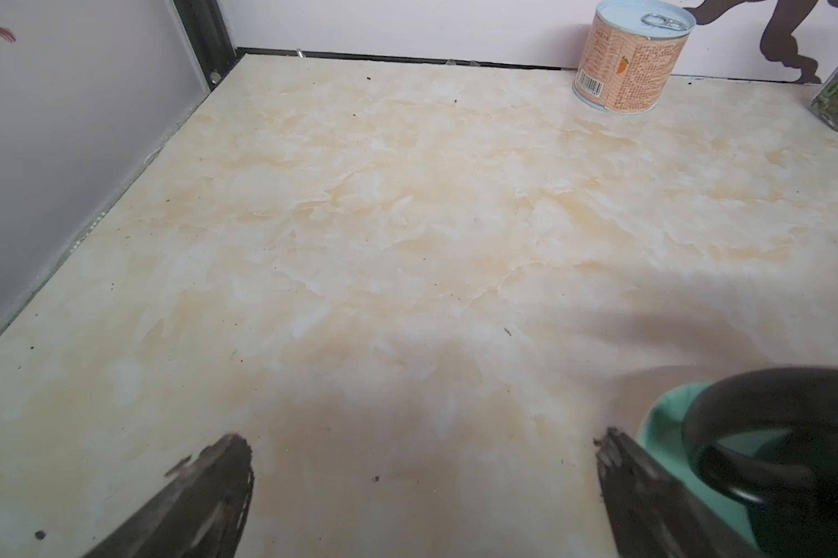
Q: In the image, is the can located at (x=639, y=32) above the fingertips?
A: Yes.
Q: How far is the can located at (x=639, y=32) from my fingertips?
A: Estimated at 12.7 in.
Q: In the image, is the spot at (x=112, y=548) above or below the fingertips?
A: The spot at (x=112, y=548) appears below the fingertips in the image.
